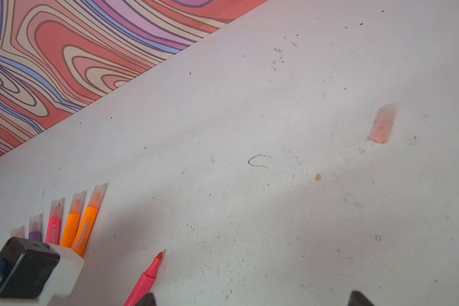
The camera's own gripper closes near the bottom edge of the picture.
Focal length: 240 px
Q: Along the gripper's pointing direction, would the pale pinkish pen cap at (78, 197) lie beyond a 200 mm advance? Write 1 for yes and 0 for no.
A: 1
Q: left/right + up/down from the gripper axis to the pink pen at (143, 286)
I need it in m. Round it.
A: To center the pink pen at (143, 286) on the tool axis, the gripper moves 0.11 m left and 0.14 m down.
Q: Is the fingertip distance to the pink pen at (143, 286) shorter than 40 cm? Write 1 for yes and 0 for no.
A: 1
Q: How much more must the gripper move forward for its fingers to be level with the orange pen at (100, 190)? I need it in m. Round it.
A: Estimated 0.27 m.
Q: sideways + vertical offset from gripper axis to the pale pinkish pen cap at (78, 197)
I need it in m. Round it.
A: Move the gripper 0.27 m left and 0.13 m down.
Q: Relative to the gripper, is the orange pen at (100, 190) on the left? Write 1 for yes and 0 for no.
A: 1
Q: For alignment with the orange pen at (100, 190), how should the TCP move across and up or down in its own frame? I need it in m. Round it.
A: In the tool frame, pointing the fingers straight at the orange pen at (100, 190) calls for a shift of 0.23 m left and 0.12 m down.
